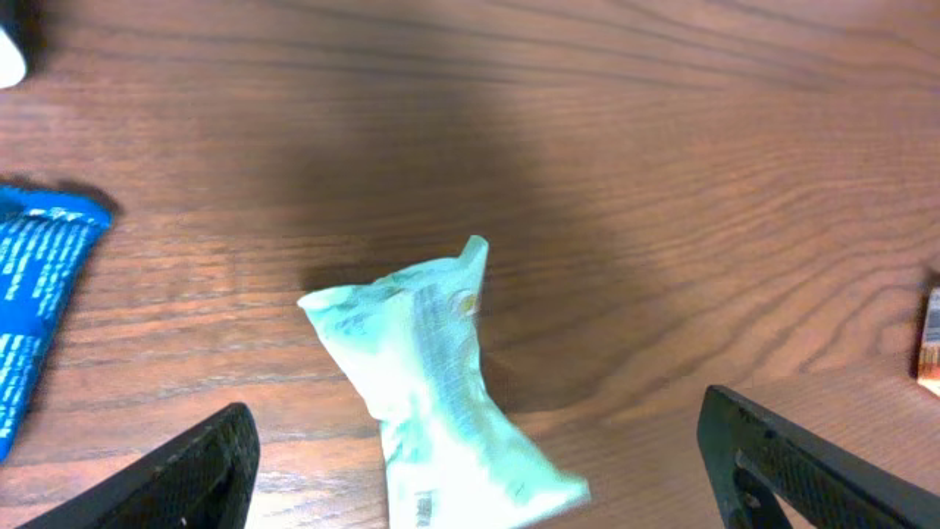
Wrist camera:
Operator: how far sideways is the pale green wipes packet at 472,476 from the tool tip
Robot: 0.2 cm right.
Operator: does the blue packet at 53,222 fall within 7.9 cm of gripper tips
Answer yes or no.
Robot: No.
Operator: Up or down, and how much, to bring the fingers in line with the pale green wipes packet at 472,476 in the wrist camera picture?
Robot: 9.0 cm down.
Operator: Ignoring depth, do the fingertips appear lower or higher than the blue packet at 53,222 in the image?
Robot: Lower.
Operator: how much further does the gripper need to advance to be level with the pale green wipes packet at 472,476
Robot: 6.9 cm.
